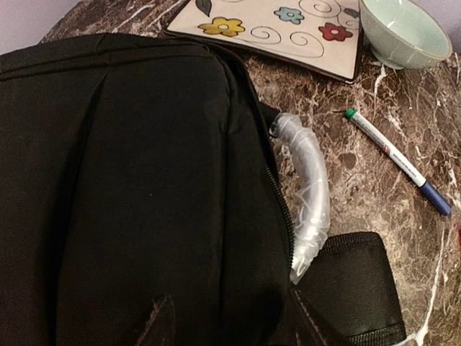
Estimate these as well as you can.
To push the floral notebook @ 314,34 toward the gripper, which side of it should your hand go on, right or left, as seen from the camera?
Right

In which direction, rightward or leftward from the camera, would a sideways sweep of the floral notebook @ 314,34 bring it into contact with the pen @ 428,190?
Rightward

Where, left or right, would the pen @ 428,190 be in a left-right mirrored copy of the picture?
Left

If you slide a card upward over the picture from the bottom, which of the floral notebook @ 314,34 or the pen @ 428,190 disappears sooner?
The pen

